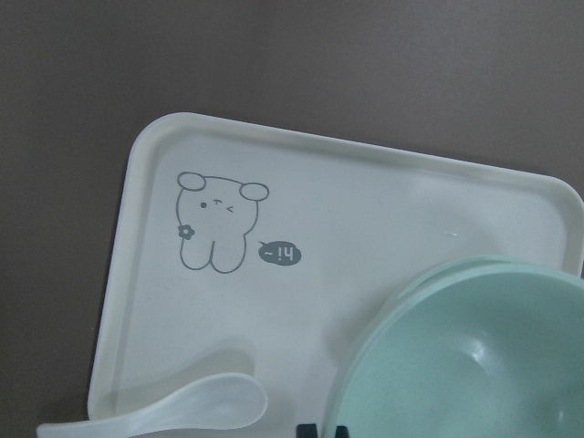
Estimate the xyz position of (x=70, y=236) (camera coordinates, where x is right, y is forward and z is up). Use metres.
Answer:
(-0.144, 0.275, -0.010)

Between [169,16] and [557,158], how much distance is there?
0.928ft

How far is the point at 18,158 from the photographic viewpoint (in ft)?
0.89

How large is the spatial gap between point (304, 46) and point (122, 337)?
8.89 inches

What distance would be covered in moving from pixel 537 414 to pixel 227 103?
0.25 m

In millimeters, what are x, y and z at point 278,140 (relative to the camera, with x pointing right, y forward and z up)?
(-9, 281, 54)

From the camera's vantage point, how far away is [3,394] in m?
0.27

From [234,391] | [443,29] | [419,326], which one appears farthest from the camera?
[443,29]

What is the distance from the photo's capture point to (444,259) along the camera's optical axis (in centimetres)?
29.1

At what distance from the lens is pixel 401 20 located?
0.29m

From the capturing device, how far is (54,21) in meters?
0.27

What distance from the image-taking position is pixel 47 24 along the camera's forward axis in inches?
10.71

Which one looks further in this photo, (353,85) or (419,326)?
(353,85)

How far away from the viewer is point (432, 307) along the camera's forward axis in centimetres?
20.6

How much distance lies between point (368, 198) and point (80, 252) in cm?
19.2

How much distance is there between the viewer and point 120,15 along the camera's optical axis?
0.903 feet

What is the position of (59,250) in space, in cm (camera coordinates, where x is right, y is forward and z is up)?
(-15.1, 27.5, -1.9)

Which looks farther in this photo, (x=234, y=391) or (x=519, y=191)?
(x=519, y=191)

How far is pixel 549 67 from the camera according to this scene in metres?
0.30

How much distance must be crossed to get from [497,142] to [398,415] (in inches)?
7.70

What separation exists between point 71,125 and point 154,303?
0.417 feet

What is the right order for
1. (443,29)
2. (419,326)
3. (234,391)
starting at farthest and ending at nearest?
(443,29) > (234,391) > (419,326)
